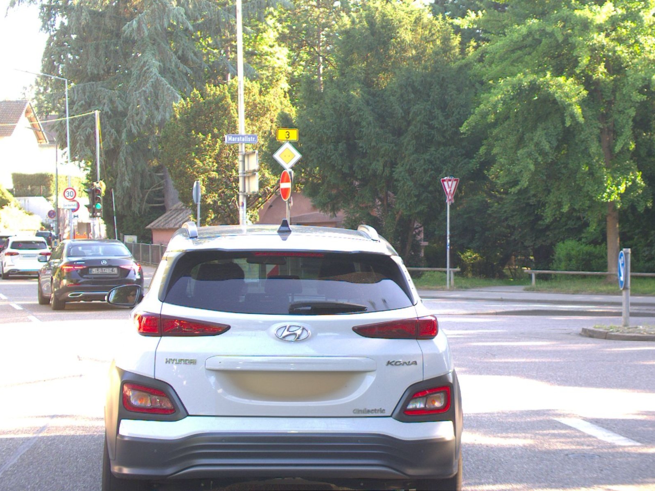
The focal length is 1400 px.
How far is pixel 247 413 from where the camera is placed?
20.7 feet

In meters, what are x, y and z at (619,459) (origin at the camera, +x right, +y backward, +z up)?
(2.03, -9.76, -1.48)

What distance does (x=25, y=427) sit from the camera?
10840 millimetres

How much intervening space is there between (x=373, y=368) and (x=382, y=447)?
357 mm

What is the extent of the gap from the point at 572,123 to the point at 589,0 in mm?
3421

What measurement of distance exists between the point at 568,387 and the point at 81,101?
66.5m

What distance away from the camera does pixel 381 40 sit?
4229 centimetres

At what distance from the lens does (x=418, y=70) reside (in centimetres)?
4008

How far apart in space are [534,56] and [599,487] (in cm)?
3202

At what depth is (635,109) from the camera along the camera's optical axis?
37.5 m

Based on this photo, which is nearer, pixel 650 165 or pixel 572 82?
pixel 572 82

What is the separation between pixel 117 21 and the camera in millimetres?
68206

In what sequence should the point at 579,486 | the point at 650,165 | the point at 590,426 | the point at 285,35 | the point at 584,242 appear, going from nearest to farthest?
the point at 579,486, the point at 590,426, the point at 650,165, the point at 584,242, the point at 285,35

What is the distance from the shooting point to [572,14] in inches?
1485

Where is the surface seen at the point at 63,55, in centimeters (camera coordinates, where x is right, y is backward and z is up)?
(-1330, -7081, 950)

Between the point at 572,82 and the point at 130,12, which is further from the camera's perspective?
the point at 130,12

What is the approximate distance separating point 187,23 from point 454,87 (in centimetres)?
2465

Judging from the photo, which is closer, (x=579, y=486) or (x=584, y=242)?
(x=579, y=486)

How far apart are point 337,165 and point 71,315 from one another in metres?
17.2

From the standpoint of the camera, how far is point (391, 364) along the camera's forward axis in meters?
6.41

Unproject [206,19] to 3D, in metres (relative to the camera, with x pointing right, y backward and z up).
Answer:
(-6.13, -71.17, 11.39)

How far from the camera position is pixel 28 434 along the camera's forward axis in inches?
411

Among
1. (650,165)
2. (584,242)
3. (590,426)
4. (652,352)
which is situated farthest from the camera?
(584,242)
